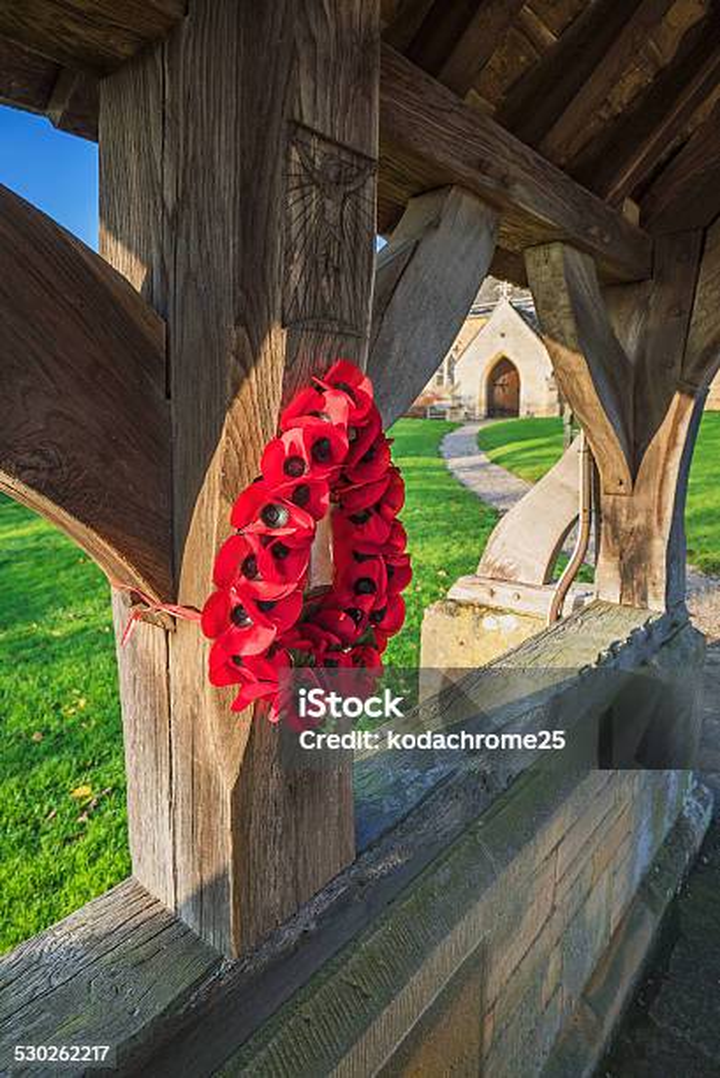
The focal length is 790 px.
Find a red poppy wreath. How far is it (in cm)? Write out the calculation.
Position in the image: (286, 532)
Endpoints: (268, 716), (360, 370)
Apparent size = √((360 - 268)² + (716 - 370)²) = 358 px
Real size ≈ 43.9 cm
Distance = focal length × real size / apparent size = 790 × 43.9 / 358 = 96.9 cm
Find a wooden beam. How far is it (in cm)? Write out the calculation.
Position in the image: (643, 404)
Endpoints: (650, 608), (657, 245)
Apparent size = √((657 - 650)² + (608 - 245)²) = 363 px
Real size ≈ 105.1 cm
Distance = focal length × real size / apparent size = 790 × 105.1 / 363 = 228.7 cm
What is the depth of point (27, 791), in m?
2.590
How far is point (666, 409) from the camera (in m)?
2.315
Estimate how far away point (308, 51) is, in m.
0.974
